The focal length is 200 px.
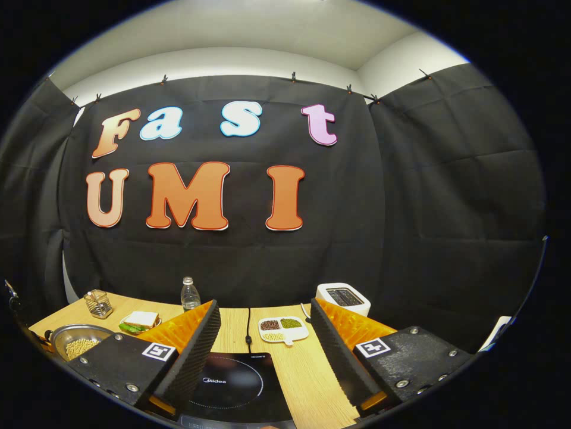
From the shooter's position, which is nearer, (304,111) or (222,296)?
(222,296)

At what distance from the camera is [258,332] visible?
0.501m

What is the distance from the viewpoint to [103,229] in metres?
0.555

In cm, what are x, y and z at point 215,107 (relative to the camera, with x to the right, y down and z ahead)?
(-31.4, -58.8, 73.5)

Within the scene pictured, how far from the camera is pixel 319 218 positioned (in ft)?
2.740

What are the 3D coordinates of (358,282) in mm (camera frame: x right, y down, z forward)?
(392, 389, 883)

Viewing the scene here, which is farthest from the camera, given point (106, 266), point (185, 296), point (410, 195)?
point (410, 195)

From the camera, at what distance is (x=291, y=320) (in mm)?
562

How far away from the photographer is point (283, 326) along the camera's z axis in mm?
528

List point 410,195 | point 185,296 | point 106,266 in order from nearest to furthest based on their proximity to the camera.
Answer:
point 185,296
point 106,266
point 410,195

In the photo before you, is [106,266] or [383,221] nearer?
[106,266]

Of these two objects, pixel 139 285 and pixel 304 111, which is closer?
pixel 139 285

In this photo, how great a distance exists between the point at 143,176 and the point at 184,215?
0.277 meters

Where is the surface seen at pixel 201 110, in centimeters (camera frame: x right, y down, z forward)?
(-37.6, -56.9, 71.6)

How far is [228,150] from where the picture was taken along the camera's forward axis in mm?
747

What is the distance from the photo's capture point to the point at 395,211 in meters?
0.904

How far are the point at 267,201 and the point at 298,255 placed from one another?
0.290 meters

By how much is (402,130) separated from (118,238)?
1594 millimetres

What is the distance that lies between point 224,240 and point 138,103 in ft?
3.200

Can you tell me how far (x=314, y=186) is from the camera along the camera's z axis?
83.8cm

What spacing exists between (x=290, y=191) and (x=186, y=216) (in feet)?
1.470

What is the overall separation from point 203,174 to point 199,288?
54.1 cm

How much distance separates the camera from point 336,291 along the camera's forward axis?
521 mm
